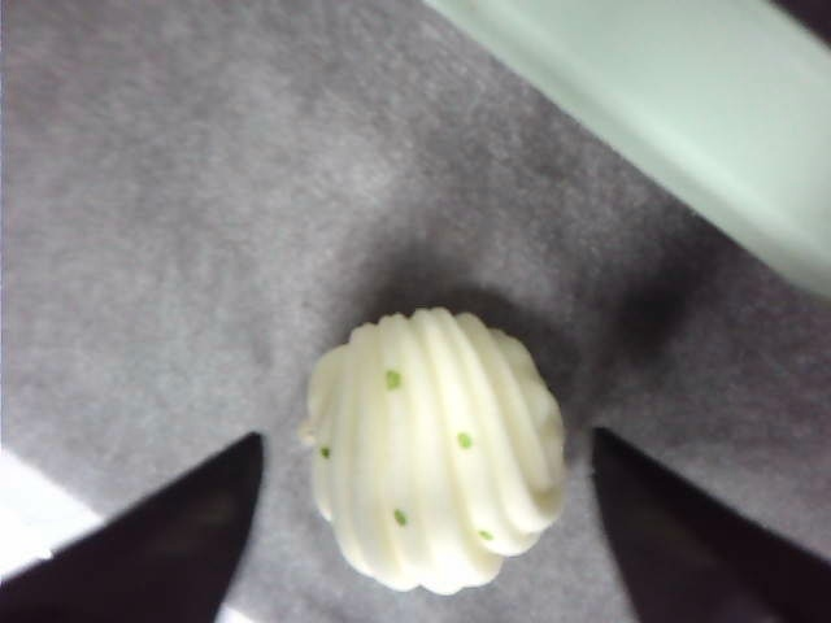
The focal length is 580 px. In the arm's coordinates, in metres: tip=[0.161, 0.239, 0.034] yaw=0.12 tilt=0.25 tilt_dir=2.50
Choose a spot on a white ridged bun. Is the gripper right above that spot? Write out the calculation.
White ridged bun: pixel (435, 448)
Where the gripper would land: (430, 450)
Offset right in the picture ≈ 0.004 m
Offset up in the picture ≈ 0.010 m
Picture right, in the arm's axes = (cos(yaw), sin(yaw)) = (cos(0.12), sin(0.12)) = (0.993, 0.120)
Picture up, in the arm's axes = (-sin(yaw), cos(yaw)) = (-0.120, 0.993)
Move = offset right * picture right + offset up * picture up = 0.004 * (0.993, 0.120) + 0.010 * (-0.120, 0.993) = (0.003, 0.010) m
Goal = tip + move = (0.161, 0.239) + (0.003, 0.010) = (0.164, 0.249) m
Distance to move = sqrt(0.003^2 + 0.010^2) = 0.010 m
Lined up (within 0.02 m)? 0.010 < 0.02, so yes
